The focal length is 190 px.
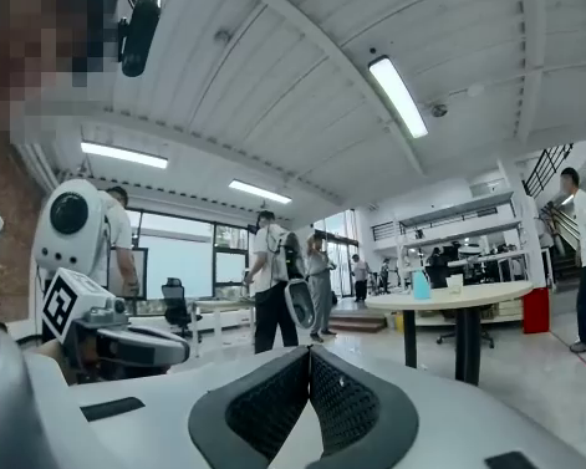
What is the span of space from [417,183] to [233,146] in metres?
3.307

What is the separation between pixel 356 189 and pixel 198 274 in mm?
4078

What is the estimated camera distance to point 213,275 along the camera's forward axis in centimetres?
424.7

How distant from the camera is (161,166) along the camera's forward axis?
2.349 meters

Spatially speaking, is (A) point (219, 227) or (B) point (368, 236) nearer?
(A) point (219, 227)

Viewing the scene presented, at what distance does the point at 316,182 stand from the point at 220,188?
197.4cm

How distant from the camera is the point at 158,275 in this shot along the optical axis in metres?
3.497

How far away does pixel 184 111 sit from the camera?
1.942m

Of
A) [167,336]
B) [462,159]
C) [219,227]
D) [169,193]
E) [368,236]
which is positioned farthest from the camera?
[368,236]

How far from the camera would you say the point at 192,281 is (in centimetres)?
392.1

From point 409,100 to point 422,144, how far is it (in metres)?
1.426

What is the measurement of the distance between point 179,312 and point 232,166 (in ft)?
8.925

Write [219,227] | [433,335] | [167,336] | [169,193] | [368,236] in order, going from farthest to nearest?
[368,236]
[219,227]
[169,193]
[433,335]
[167,336]

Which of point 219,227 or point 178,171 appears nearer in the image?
point 178,171

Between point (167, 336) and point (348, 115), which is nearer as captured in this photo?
point (167, 336)

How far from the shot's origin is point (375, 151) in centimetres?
278.9

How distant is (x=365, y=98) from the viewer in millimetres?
1883

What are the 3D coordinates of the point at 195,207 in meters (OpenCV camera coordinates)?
(-2.207, -0.651, 4.072)

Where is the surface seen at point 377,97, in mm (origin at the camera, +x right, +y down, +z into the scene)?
(862, -1484, 1678)

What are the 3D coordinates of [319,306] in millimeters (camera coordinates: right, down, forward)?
(402, 1123, 2756)

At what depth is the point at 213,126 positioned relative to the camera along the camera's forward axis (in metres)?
2.238

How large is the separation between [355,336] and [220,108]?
3737mm

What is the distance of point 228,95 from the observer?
1832mm
